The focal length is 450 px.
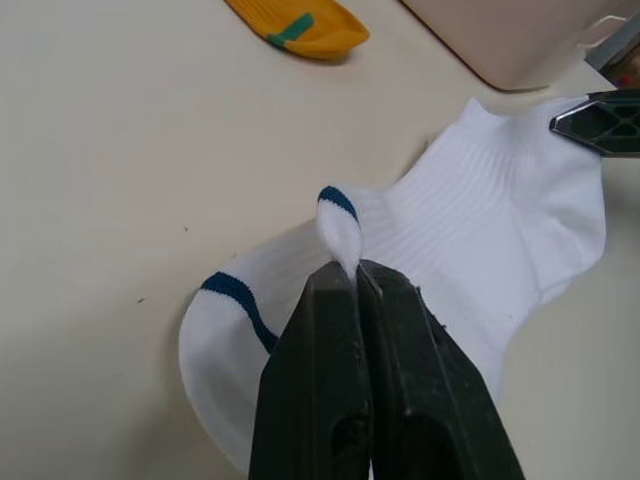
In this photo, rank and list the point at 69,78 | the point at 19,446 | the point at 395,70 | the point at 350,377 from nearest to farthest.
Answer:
1. the point at 350,377
2. the point at 19,446
3. the point at 69,78
4. the point at 395,70

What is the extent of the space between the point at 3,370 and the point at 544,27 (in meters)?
0.36

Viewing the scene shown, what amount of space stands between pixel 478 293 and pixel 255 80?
5.36 inches

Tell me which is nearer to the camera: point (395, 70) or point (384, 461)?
point (384, 461)

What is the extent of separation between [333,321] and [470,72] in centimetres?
34.3

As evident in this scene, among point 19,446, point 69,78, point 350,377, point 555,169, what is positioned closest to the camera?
point 350,377

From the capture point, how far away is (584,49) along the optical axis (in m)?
0.38

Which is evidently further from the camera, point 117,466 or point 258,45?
point 258,45

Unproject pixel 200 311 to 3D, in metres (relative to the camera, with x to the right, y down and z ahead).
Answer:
(-0.030, 0.018, 0.114)

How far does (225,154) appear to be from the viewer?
169 millimetres

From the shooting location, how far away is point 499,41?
0.33 meters

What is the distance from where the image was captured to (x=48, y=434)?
93mm

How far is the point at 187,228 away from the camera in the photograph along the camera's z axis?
0.461 feet

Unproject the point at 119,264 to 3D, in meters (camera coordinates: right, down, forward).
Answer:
(-0.055, 0.007, 0.123)

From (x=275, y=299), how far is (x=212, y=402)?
0.03 m

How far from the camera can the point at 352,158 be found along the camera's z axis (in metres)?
0.21

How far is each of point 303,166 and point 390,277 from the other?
11.1 centimetres

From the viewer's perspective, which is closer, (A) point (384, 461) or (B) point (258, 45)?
(A) point (384, 461)

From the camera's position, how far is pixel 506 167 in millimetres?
213

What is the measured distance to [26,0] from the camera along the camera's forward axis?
0.17 metres

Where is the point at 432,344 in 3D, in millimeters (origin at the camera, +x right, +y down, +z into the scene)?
(17, 16, 68)

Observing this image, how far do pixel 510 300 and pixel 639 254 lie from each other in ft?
0.58

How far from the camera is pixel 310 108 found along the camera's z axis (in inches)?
8.48
